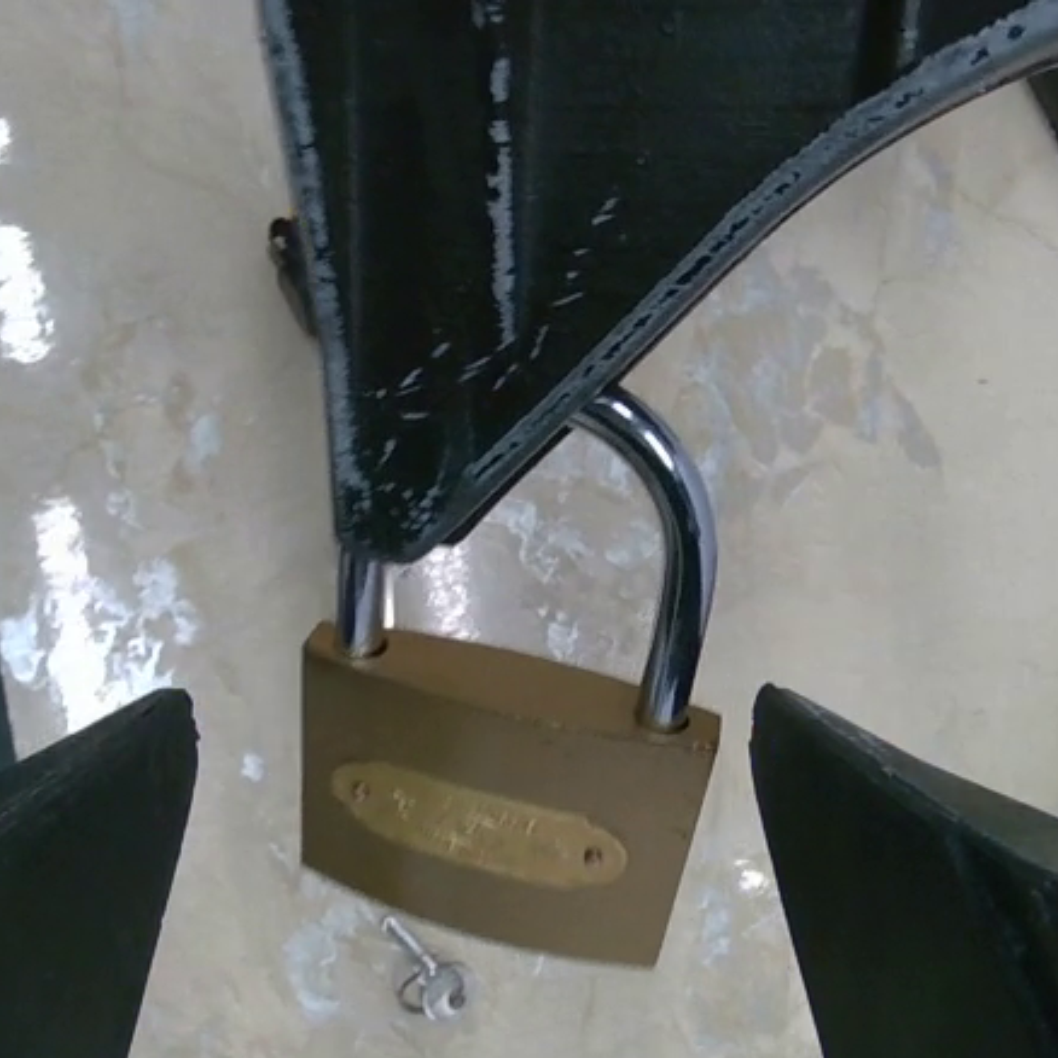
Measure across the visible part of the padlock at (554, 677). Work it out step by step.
Physical size ≈ 5.5 cm
Opposite edges: (303, 677), (694, 677)
Size in pixels = 694 - 303 = 391 px
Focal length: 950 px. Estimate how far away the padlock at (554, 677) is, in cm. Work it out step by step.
Depth = focal length · physical size / size in pixels = 950 · 5.5 / 391 = 13.4 cm
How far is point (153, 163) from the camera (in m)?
0.296
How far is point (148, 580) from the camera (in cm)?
30.3
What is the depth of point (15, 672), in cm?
29.7
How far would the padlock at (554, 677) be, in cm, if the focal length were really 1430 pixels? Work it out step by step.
Depth = focal length · physical size / size in pixels = 1430 · 5.5 / 391 = 20.1 cm
